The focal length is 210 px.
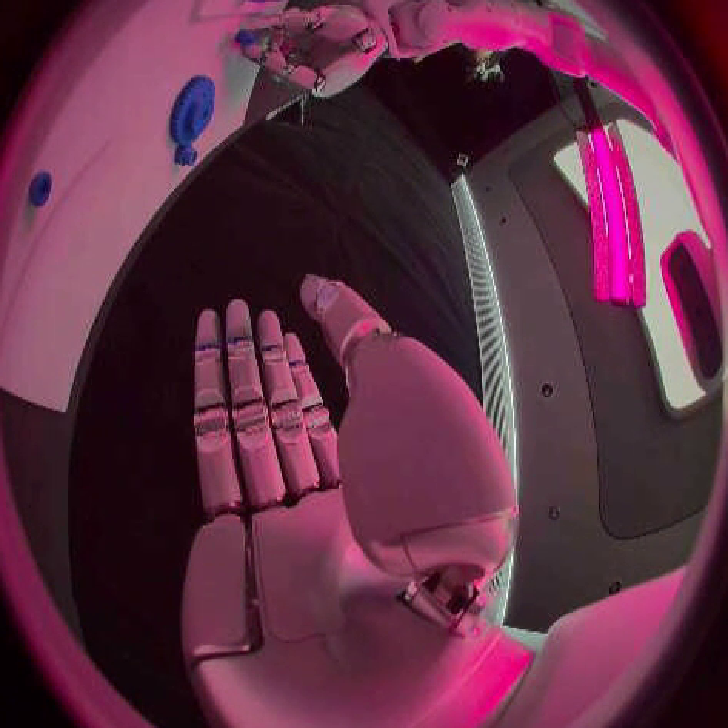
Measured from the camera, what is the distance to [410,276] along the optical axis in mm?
1133

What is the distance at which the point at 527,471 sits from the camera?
125.9 cm

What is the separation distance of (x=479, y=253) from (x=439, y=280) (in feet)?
3.097

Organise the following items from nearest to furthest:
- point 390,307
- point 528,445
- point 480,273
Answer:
1. point 390,307
2. point 528,445
3. point 480,273

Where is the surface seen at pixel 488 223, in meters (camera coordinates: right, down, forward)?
(1.337, -1.197, 1.801)

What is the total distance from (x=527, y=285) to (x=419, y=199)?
1.097 meters

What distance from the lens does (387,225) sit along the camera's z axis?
1.075 meters

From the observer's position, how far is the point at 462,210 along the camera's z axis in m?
2.051

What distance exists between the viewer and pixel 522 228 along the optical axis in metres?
1.471

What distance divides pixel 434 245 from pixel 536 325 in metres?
0.994

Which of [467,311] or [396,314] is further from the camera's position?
[467,311]

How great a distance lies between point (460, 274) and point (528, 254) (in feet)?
2.216

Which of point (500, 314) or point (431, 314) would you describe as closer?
point (431, 314)

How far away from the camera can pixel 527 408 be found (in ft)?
4.436

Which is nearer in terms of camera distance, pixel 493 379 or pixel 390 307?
pixel 390 307

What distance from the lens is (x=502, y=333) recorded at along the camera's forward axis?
1.573 meters

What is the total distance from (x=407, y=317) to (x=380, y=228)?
0.417m

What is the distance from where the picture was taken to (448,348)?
1.279 meters

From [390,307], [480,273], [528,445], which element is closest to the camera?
[390,307]

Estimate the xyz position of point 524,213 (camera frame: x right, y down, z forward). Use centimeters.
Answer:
(154.0, -115.8, 144.6)

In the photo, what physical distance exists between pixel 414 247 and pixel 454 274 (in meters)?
0.561

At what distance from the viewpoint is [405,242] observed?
1.168m

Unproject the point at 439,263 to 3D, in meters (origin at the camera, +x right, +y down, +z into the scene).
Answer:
(0.565, -0.597, 1.426)
